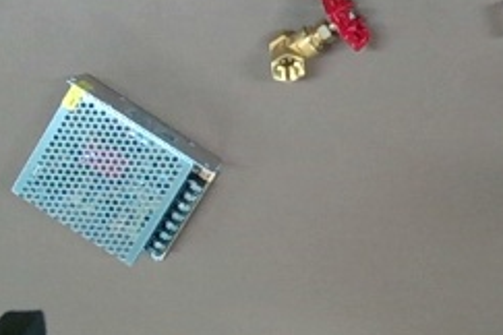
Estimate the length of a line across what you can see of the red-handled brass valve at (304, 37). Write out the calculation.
Physical size ≈ 7.2 cm
Edges: (271, 54), (357, 13)
Size in pixels = √((357 − 271)² + (54 − 13)²) = 95 px
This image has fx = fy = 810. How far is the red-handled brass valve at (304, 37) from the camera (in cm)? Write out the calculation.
Distance = focal length × physical size ÷ size in pixels = 810 × 7.2 ÷ 95 = 61.4 cm
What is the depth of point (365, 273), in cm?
63.8
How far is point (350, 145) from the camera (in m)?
0.63
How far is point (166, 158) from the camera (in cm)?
60.7
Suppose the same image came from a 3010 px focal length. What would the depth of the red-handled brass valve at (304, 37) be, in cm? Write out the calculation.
Distance = focal length × physical size ÷ size in pixels = 3010 × 7.2 ÷ 95 = 228.1 cm
